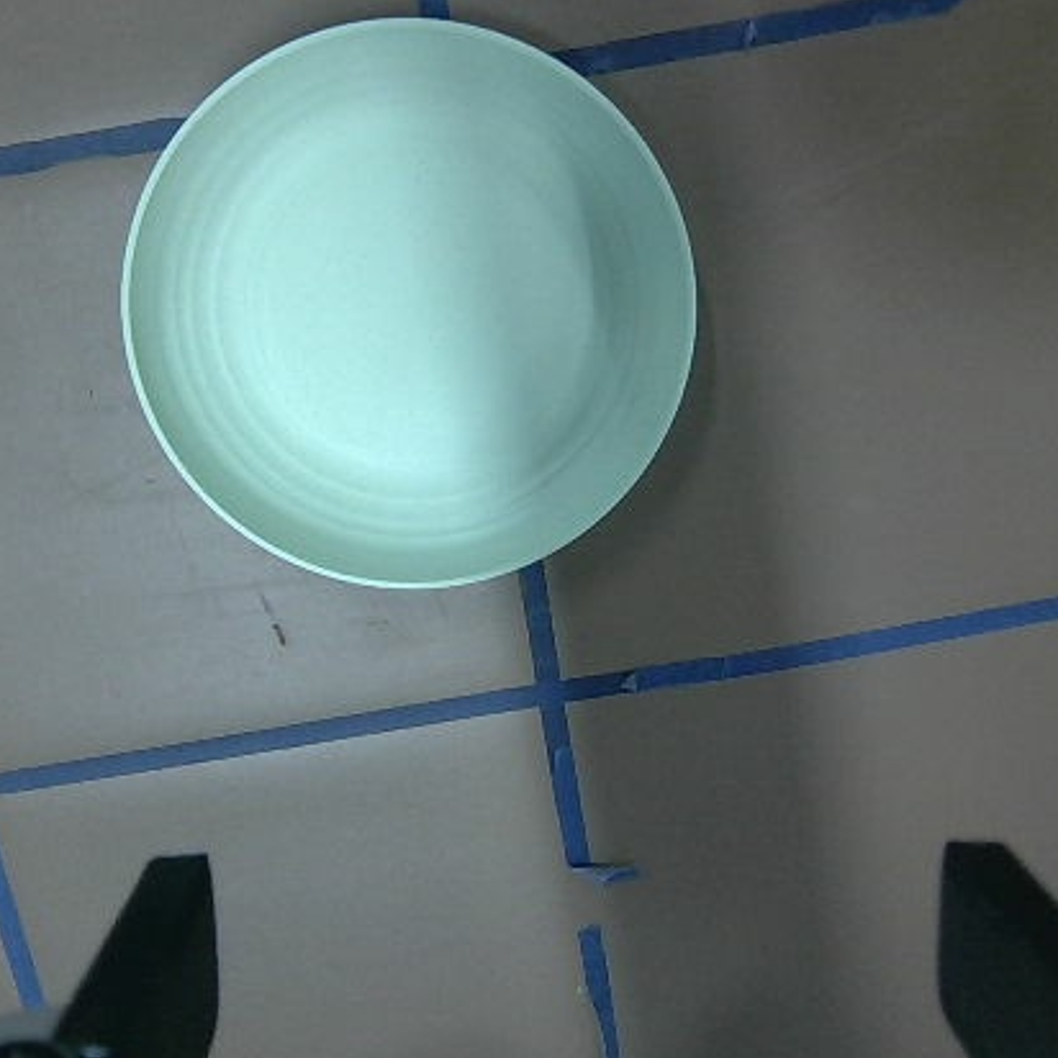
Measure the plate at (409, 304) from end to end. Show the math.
Physical size ~ 19.9 cm
Edge pixels: (121, 303), (694, 303)
Size in the image = 694 - 121 = 573 px
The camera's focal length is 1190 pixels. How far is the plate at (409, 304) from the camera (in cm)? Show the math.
Depth = focal length * physical size / size in the image = 1190 * 19.9 / 573 = 41.3 cm
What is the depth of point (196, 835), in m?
0.496
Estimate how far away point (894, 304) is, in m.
0.445
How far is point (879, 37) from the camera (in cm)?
42.0
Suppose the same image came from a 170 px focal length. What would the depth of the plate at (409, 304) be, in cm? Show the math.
Depth = focal length * physical size / size in the image = 170 * 19.9 / 573 = 5.9 cm
